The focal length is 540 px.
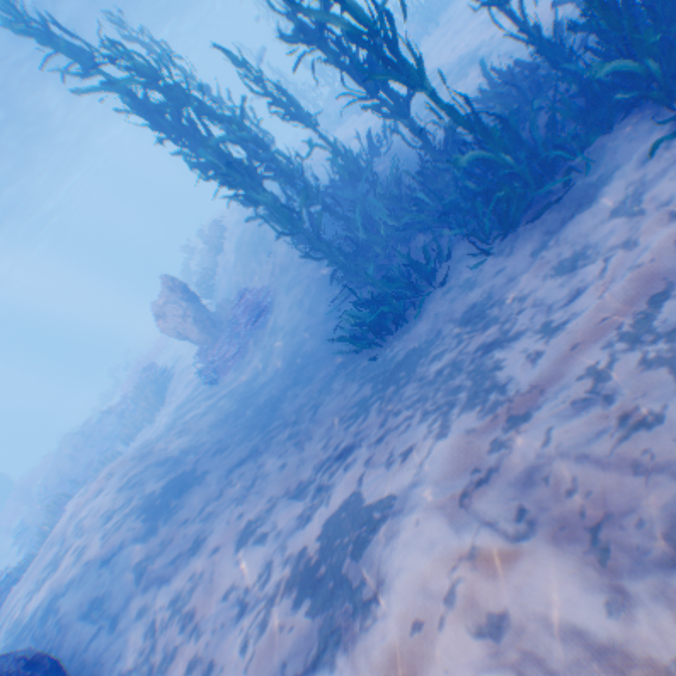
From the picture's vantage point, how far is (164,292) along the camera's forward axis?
54.4 feet

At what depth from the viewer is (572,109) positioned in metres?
7.24

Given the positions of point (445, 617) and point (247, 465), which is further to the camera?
point (247, 465)

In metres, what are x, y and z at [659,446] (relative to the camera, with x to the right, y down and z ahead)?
(1.89, 0.63, 3.07)

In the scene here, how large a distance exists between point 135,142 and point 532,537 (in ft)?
235

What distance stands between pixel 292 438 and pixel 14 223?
148 feet

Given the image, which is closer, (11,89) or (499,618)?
(499,618)

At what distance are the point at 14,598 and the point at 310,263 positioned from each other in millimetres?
8877

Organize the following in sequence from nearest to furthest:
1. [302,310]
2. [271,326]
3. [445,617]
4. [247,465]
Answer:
[445,617], [247,465], [302,310], [271,326]

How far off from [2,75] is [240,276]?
54.2 feet

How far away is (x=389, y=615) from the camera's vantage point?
3742 mm

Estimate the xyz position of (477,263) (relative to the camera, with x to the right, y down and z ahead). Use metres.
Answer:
(1.99, -1.07, 7.47)

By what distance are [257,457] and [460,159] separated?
16.5 feet

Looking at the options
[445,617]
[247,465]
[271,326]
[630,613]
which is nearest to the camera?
[630,613]

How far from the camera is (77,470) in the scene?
24620 millimetres

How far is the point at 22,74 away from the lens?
2581cm

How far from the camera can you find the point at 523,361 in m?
4.90

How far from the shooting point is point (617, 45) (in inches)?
258

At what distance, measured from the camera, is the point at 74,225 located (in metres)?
70.2

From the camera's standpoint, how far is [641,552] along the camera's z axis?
2823 mm

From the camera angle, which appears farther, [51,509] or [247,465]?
[51,509]

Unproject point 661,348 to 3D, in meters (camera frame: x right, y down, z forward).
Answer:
(2.31, 0.07, 3.70)

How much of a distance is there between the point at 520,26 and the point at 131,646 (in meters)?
9.46
